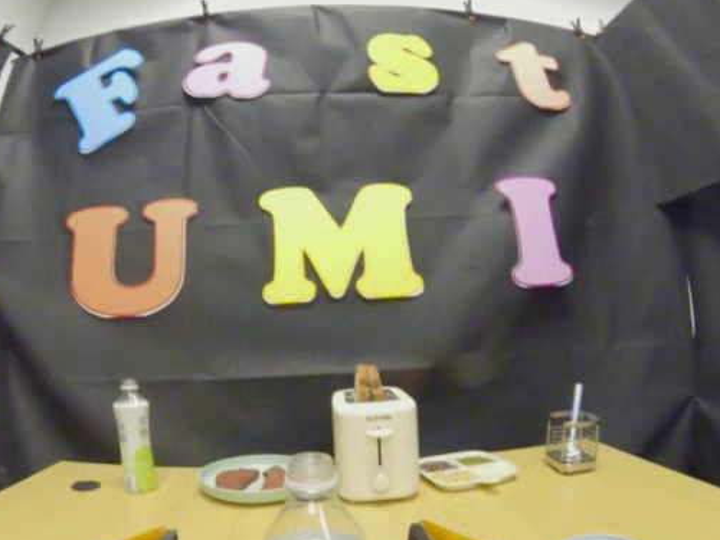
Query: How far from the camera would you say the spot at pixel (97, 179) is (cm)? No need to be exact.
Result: Estimated at 94 centimetres.
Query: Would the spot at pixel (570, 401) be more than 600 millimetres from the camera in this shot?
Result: Yes.
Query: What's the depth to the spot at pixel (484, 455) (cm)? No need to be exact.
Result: Somewhere near 75 centimetres.
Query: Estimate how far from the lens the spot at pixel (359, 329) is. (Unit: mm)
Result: Roughly 936 millimetres.
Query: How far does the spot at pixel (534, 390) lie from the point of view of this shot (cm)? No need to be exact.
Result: Depth: 95 centimetres.
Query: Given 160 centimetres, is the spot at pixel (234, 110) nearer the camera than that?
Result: Yes.
